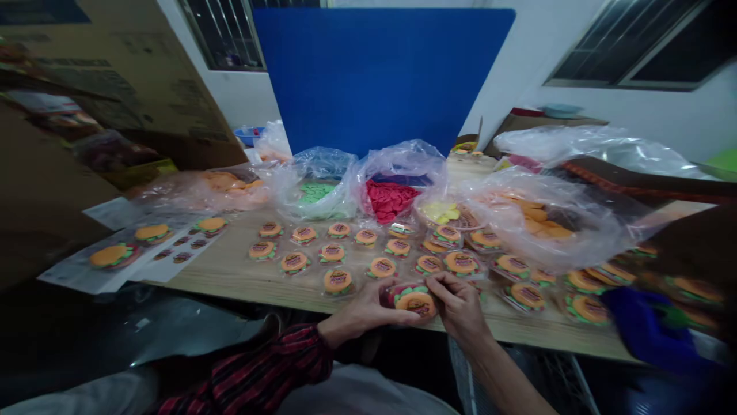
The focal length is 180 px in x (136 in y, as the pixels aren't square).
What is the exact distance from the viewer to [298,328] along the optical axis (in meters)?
0.25

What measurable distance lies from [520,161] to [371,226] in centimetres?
83.2

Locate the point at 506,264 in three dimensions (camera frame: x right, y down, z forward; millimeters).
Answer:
(332, 172, 409)

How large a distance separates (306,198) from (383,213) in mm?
294

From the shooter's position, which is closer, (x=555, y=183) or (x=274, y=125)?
(x=555, y=183)

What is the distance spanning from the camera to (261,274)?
41.9cm

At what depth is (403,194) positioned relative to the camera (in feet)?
2.07

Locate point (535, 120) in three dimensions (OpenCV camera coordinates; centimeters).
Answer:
(137.6, -89.5, 140.8)

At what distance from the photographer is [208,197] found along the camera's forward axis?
0.53m

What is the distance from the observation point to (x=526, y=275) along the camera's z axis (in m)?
0.40

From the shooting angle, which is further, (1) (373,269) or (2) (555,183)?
(2) (555,183)

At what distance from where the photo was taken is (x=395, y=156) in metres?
0.46

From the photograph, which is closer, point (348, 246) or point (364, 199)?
point (348, 246)

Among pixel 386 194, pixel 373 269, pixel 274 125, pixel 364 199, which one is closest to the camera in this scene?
pixel 373 269

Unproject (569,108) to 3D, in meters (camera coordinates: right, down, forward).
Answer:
(1.615, -1.002, 1.383)

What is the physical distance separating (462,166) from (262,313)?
5.180 ft

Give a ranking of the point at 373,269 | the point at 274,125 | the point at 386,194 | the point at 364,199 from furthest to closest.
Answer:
the point at 274,125 → the point at 386,194 → the point at 364,199 → the point at 373,269

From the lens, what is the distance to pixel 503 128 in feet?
4.88

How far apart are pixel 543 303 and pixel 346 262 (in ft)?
1.39

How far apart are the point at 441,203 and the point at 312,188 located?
481 millimetres

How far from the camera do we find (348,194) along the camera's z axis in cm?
54.8

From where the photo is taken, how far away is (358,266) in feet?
1.49

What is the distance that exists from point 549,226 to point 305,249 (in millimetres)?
748
